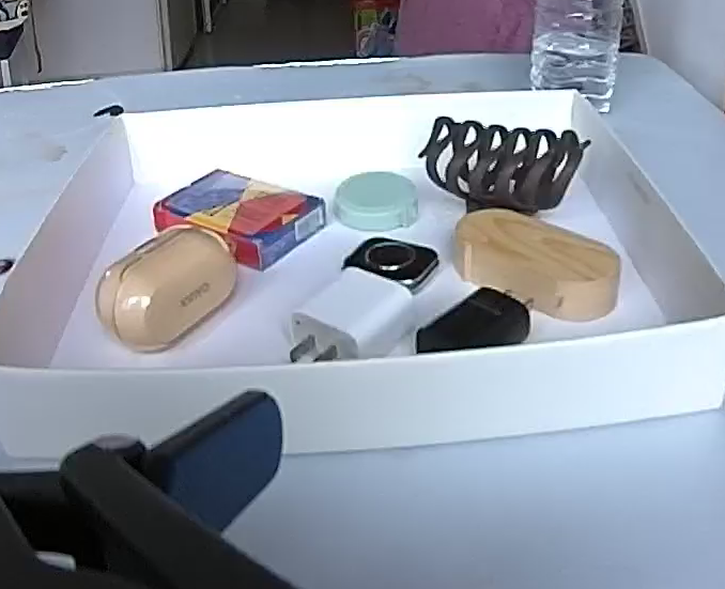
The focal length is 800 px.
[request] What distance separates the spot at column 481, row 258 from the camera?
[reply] Approximately 0.396 m.
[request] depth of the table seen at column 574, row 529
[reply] Approximately 0.275 m.
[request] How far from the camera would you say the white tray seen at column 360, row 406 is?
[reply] Approximately 0.300 m.
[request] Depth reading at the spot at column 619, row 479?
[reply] Approximately 0.292 m.
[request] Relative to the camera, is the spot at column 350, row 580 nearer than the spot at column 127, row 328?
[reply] Yes.
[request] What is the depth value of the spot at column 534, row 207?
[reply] Approximately 0.446 m.
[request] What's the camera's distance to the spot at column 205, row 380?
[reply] Approximately 0.289 m.
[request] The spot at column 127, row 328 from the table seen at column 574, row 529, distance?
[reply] Approximately 0.214 m.
